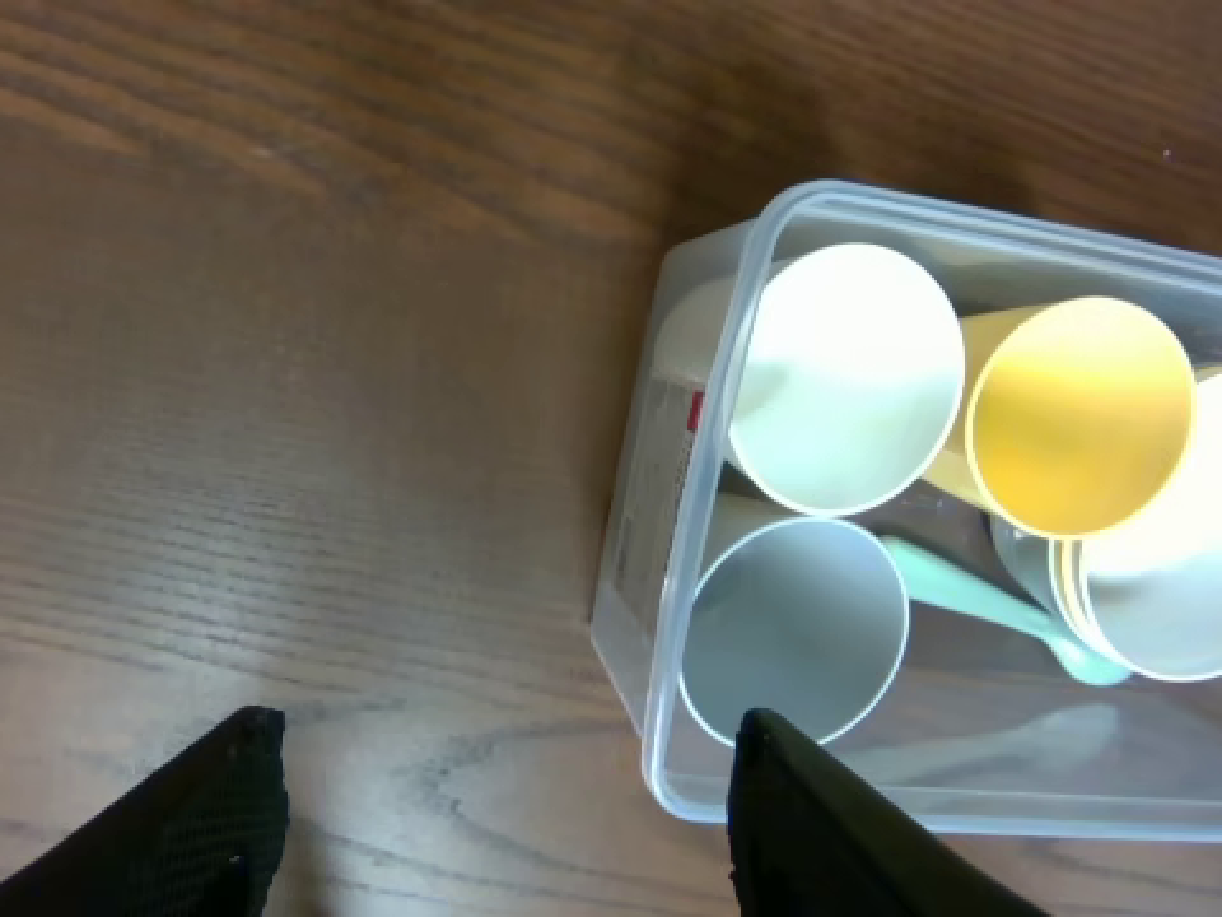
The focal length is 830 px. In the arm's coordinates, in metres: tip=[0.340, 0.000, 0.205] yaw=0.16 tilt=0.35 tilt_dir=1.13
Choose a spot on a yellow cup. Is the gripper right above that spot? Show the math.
Yellow cup: at (1067, 441)
Where the gripper would land: (375, 450)
Gap right in the image ≈ 0.227 m
Gap up in the image ≈ 0.010 m
Image right, in the arm's axes = (cos(yaw), sin(yaw)) = (cos(0.16), sin(0.16)) = (0.987, 0.159)
Image up, in the arm's axes = (-sin(yaw), cos(yaw)) = (-0.159, 0.987)
Move = gap right × image right + gap up × image up = 0.227 × (0.987, 0.159) + 0.010 × (-0.159, 0.987) = (0.222, 0.046) m
New position = tip + move = (0.340, 0.000) + (0.222, 0.046) = (0.562, 0.046) m
Length of the move = √(0.222² + 0.046²) = 0.227 m
Lined up (within 0.02 m)? 0.227 ≥ 0.02, so no
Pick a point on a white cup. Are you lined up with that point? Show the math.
White cup: at (798, 627)
Where the gripper would land: (375, 450)
Gap right in the image ≈ 0.142 m
Gap up in the image ≈ -0.056 m
Image right, in the arm's axes = (cos(yaw), sin(yaw)) = (cos(0.16), sin(0.16)) = (0.987, 0.159)
Image up, in the arm's axes = (-sin(yaw), cos(yaw)) = (-0.159, 0.987)
Move = gap right × image right + gap up × image up = 0.142 × (0.987, 0.159) + (-0.056) × (-0.159, 0.987) = (0.149, -0.033) m
New position = tip + move = (0.340, 0.000) + (0.149, -0.033) = (0.489, -0.033) m
Length of the move = √(0.149² + (-0.033)²) = 0.153 m
Lined up (within 0.02 m)? 0.153 ≥ 0.02, so no
